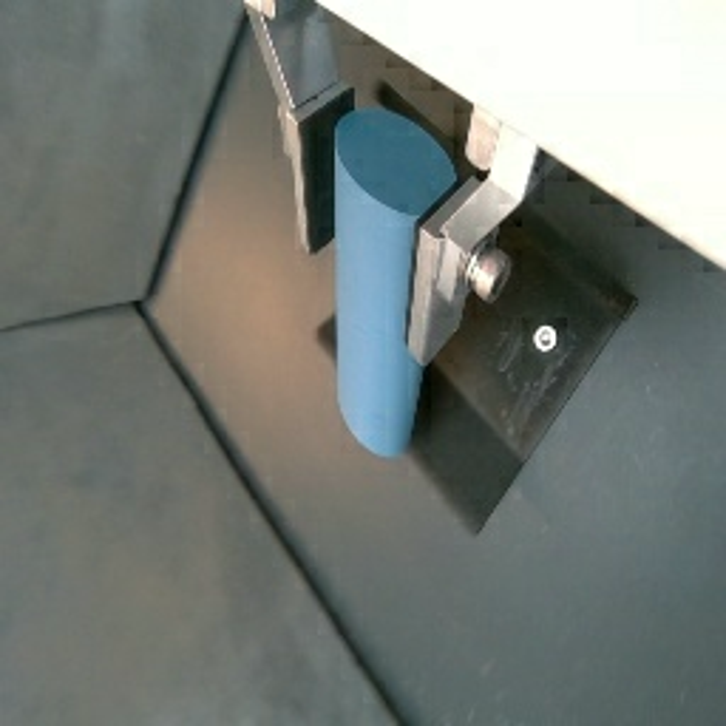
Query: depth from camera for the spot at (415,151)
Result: about 12.4cm
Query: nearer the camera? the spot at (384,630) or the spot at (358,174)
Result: the spot at (358,174)
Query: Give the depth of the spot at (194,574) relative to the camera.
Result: about 30.5cm
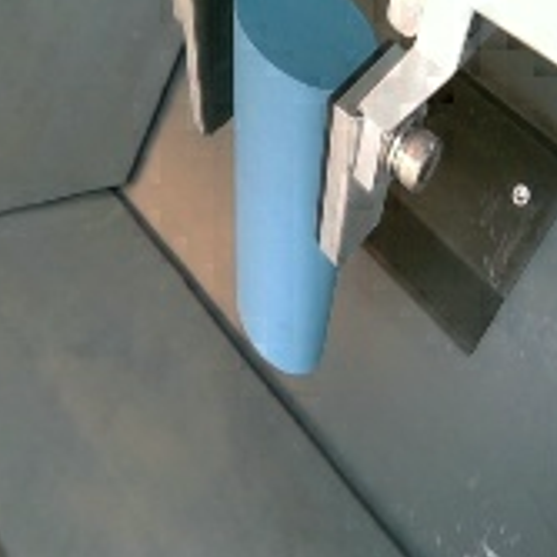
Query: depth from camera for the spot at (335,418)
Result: about 39.8cm
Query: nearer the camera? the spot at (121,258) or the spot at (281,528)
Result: the spot at (281,528)
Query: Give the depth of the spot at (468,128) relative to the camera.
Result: about 33.7cm
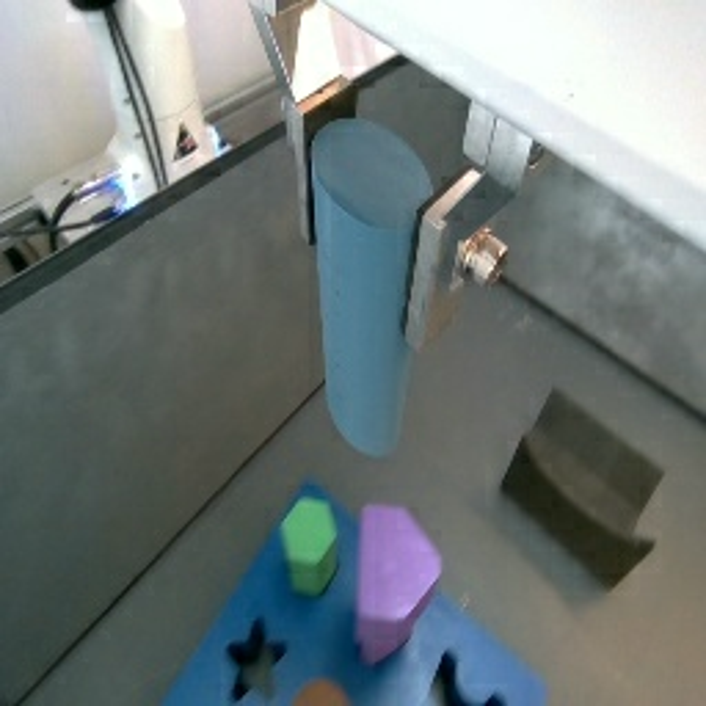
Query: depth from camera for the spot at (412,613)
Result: about 25.8cm
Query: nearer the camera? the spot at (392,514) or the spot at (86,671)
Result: the spot at (392,514)
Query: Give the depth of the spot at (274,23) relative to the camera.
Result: about 11.7cm
